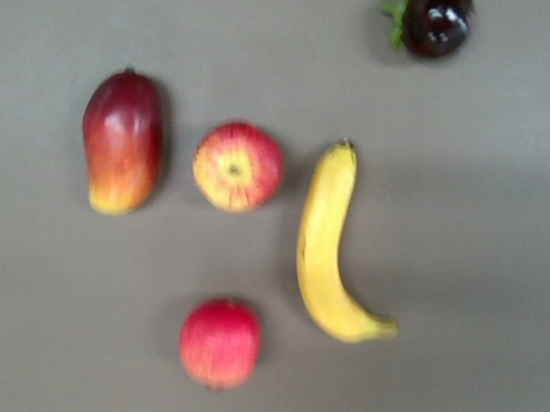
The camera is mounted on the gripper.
the elongated dark red fruit located at (122, 125) width estimate (cm):
6.4
the apple located at (238, 160) width estimate (cm):
7.2
the elongated dark red fruit located at (122, 125) len (cm):
11.7
the apple located at (238, 160) camera depth (cm):
39.5
